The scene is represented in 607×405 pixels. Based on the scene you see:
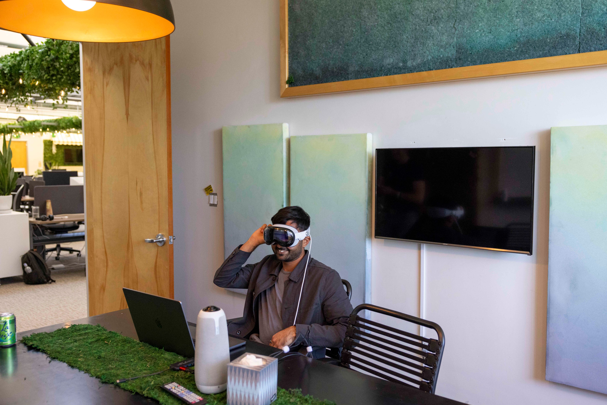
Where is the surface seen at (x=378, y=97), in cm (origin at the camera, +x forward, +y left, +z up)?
(264, -43, 61)

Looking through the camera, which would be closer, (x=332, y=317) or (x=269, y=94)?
(x=332, y=317)

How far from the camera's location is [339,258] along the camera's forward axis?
278 centimetres

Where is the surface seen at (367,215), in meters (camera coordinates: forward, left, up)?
(2.67, -0.37, -0.07)

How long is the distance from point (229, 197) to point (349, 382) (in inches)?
80.5

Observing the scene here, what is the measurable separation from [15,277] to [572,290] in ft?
22.2

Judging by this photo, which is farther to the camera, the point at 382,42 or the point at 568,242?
the point at 382,42

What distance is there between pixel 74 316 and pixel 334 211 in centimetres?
330

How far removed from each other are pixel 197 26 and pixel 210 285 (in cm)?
203

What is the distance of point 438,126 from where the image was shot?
2.44 metres

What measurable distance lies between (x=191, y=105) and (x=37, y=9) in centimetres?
194

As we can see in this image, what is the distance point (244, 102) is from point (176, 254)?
145 centimetres

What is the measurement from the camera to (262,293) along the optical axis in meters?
2.36

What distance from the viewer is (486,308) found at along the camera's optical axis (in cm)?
234

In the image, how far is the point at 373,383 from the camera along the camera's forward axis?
1.49m

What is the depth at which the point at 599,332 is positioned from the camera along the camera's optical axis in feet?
6.55

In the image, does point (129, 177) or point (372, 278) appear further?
point (129, 177)

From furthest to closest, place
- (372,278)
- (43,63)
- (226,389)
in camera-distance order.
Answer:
(43,63), (372,278), (226,389)

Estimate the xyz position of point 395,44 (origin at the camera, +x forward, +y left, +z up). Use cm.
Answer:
(253, -52, 88)

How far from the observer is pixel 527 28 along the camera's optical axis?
84.8 inches

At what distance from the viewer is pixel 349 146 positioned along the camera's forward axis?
2.70 metres

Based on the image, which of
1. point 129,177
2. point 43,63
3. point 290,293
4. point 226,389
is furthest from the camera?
point 43,63

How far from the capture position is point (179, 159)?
12.4 feet
